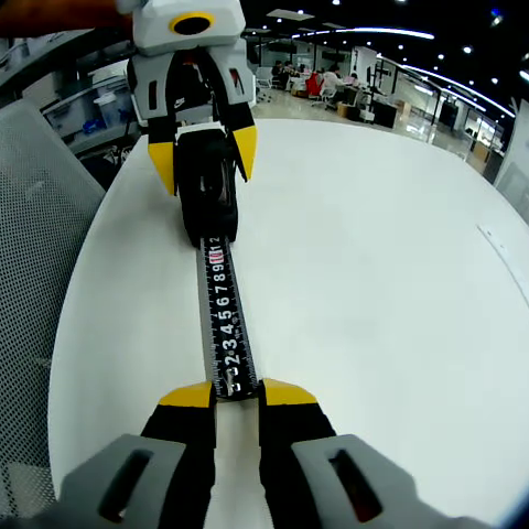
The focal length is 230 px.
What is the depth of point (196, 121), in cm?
84.5
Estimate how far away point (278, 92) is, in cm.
431.9
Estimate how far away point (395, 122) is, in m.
3.427
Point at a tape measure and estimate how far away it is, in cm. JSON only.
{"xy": [234, 379], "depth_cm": 11.8}
